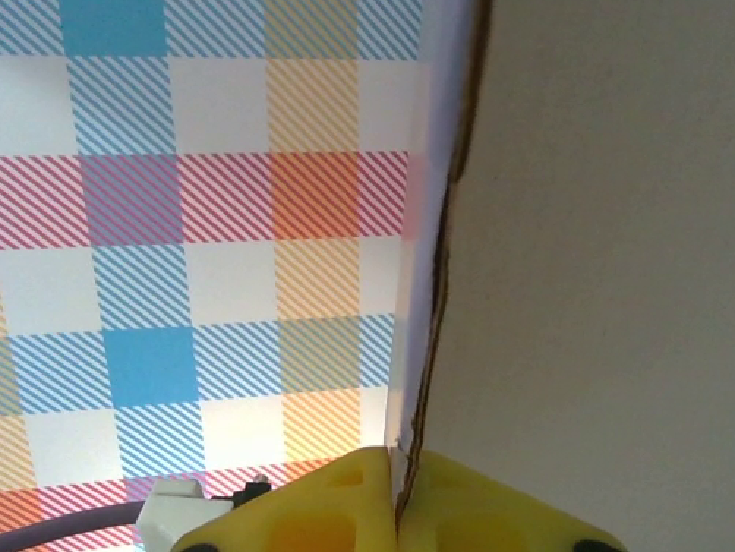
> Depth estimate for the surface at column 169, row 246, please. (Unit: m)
0.574 m
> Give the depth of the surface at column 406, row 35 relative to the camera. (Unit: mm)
549 mm
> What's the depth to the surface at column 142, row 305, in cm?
58.7 cm
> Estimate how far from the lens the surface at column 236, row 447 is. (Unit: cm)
64.9 cm
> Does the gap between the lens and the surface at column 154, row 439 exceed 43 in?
Nope
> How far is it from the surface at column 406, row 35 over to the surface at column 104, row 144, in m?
0.303 m
